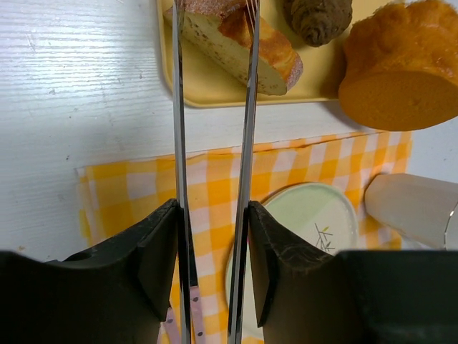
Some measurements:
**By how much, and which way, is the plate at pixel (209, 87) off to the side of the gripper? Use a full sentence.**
The lateral offset of the plate at pixel (209, 87) from the gripper fingertips is 9 mm to the left.

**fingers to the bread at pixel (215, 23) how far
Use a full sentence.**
The separation between the fingertips and the bread at pixel (215, 23) measures 125 mm.

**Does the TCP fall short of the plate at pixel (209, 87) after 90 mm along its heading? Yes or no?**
yes

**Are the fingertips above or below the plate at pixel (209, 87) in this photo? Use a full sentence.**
In the photo, the fingertips are below the plate at pixel (209, 87).

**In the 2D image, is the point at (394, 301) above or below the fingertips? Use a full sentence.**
The point at (394, 301) appears below the fingertips in the 2D image.

